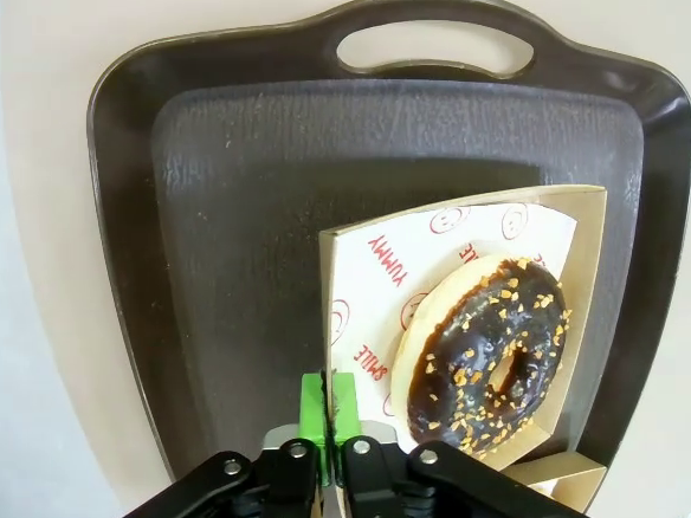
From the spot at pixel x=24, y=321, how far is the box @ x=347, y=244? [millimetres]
198 mm.
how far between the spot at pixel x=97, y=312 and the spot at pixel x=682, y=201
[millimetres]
314 mm.
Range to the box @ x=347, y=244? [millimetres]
132 mm.
